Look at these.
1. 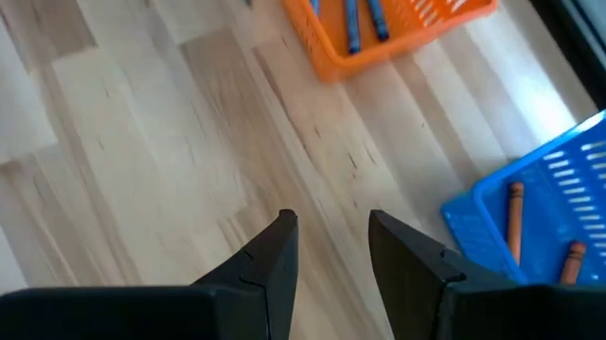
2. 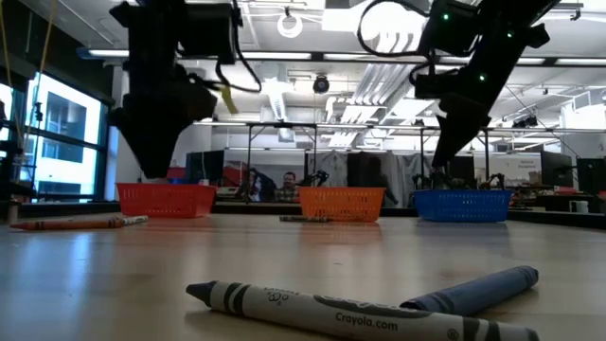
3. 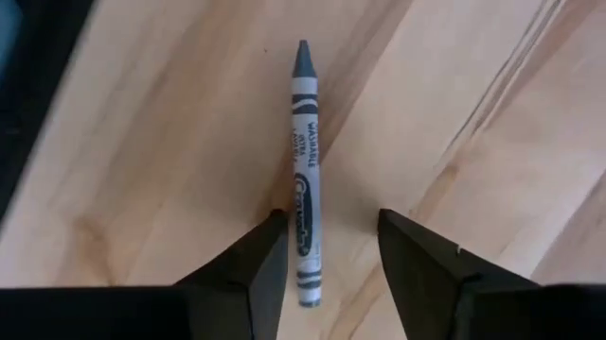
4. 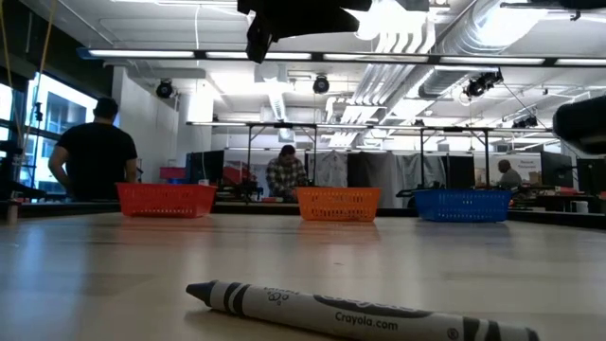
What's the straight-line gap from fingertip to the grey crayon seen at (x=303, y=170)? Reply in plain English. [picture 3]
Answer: The gap is 0.023 m.
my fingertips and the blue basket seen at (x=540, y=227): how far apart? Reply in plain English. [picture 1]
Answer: 0.193 m away.
